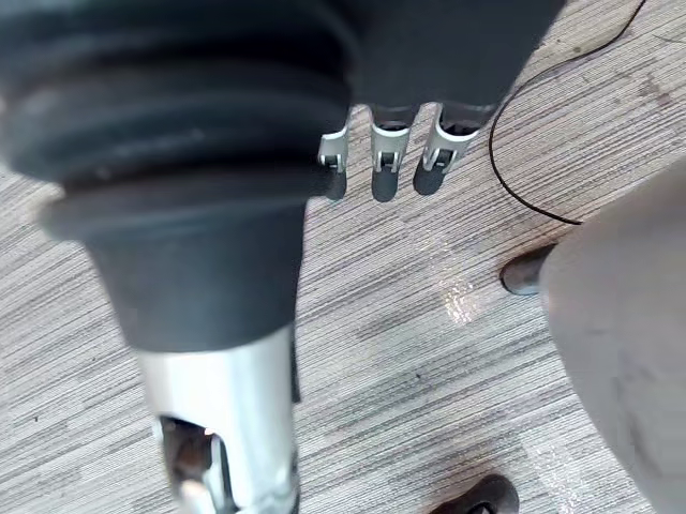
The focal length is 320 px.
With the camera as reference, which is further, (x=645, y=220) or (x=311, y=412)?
(x=311, y=412)

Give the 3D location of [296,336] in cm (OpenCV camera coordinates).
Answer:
(-7.4, 13.3, 63.0)

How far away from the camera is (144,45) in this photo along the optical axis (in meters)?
0.036

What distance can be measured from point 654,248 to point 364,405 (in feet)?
1.718

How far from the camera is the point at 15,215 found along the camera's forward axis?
0.856 m

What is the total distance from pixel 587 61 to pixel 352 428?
83.6 cm

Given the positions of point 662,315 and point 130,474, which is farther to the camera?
point 130,474

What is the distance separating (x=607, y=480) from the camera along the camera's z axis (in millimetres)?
500

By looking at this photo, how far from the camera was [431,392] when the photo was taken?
1.889 ft

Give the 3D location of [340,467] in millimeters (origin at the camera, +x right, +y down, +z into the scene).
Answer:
(11, 364, 588)

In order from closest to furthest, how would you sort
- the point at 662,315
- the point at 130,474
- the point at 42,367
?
the point at 662,315
the point at 130,474
the point at 42,367

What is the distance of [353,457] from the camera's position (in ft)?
1.926

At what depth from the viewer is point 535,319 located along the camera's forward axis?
0.563 m

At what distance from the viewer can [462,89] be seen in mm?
70

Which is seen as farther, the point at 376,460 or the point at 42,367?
the point at 42,367

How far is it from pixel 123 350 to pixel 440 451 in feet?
2.188

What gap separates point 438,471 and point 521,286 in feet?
1.152

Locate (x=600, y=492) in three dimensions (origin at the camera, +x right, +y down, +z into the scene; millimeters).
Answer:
(423, 355, 498)

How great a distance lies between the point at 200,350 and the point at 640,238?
206 mm

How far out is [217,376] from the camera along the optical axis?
5.0 cm

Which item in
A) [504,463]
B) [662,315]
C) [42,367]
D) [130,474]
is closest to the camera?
[662,315]

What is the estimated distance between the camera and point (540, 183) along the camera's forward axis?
59.5 centimetres

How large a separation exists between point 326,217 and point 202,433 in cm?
62.5
